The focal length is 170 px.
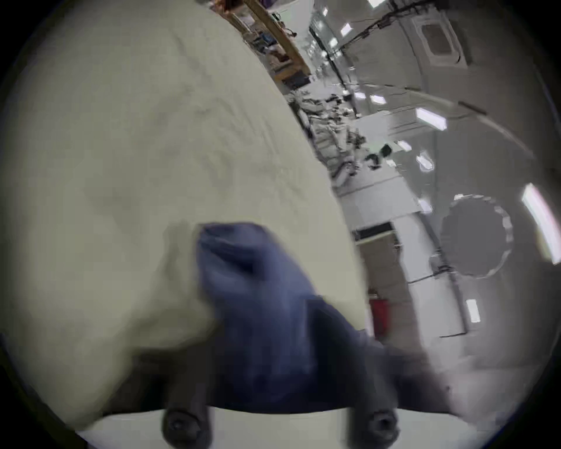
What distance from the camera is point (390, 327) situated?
0.782 meters

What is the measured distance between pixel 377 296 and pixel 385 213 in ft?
7.434

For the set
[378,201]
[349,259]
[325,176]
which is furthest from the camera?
[378,201]

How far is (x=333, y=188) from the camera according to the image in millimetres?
2701

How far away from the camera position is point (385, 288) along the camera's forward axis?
3.336ft

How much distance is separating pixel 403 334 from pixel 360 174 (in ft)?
11.726

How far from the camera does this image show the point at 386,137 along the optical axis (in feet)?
15.102

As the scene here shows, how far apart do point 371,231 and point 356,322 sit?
14.866 ft

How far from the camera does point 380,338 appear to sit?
2.489ft

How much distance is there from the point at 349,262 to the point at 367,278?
67.6 cm

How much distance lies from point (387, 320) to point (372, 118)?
6044 mm

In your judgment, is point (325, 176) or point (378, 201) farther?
point (378, 201)

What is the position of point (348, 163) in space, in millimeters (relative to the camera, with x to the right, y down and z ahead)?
(1090, -995, 2409)

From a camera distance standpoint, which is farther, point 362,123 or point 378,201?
point 362,123

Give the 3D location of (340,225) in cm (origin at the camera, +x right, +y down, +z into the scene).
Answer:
(29.3, 0.3, 78.1)

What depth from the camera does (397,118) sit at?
406.5 centimetres

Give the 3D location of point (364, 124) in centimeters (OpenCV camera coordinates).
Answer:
(285.3, -342.0, 453.6)

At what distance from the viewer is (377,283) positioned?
1079 mm

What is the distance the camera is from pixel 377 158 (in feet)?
6.961

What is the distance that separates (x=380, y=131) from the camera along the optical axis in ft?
14.852

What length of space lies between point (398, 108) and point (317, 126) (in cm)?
335.9

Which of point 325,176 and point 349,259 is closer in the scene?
point 349,259

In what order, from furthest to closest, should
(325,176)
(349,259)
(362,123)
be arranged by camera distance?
(362,123) → (325,176) → (349,259)
